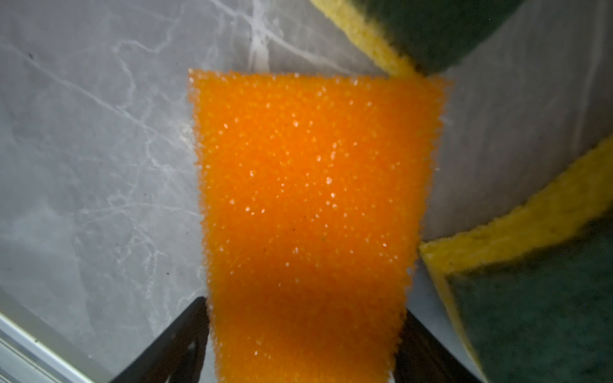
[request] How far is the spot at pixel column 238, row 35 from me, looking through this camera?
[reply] I'd estimate 72 mm.
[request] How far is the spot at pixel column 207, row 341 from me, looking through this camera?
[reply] I'd estimate 84 mm.
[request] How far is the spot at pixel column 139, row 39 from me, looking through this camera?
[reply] I'd estimate 74 mm.
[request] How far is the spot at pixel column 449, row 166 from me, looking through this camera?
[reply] I'd estimate 79 mm.
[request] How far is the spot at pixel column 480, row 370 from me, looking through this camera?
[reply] I'd estimate 78 mm.
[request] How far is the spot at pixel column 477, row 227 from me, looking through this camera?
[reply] I'd estimate 84 mm.
